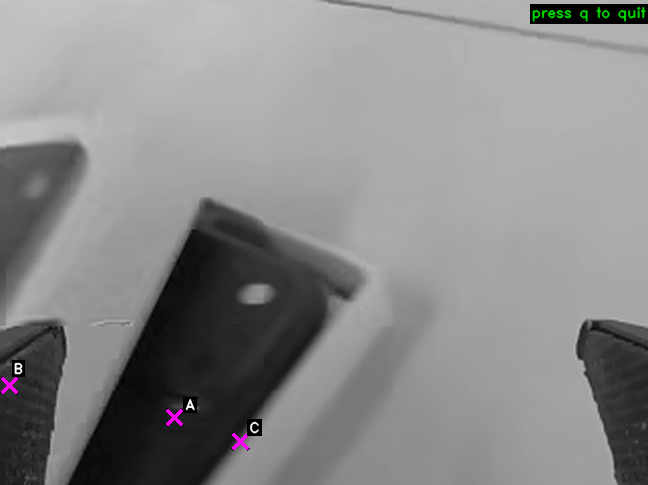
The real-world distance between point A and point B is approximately 0.079 m.
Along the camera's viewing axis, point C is 0.153 m out.
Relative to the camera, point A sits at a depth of 0.154 m.
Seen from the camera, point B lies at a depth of 0.077 m.
